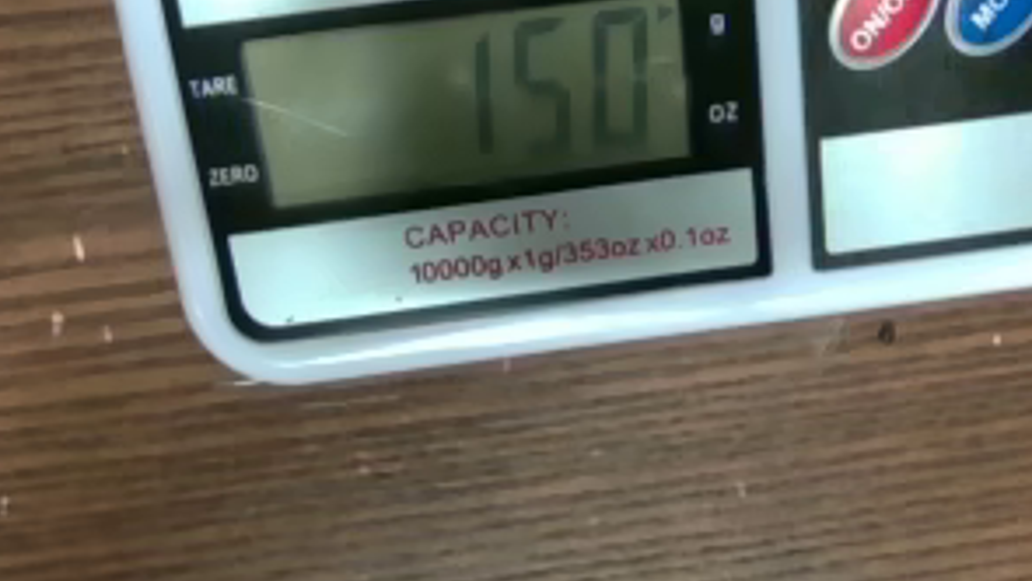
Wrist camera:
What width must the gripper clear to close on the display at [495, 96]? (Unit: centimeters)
1.9cm.

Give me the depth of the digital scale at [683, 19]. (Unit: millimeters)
134mm.

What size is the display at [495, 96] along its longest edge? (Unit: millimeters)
51mm.

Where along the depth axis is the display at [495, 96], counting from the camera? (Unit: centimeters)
13.5cm.

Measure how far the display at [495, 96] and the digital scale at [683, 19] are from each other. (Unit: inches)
0.9in.

